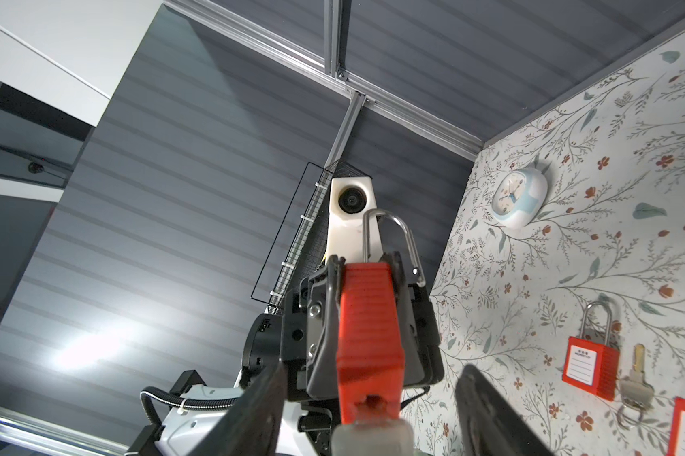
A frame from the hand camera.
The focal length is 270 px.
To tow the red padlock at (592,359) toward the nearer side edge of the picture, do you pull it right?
Yes.
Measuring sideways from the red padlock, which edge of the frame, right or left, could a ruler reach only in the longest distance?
Left.
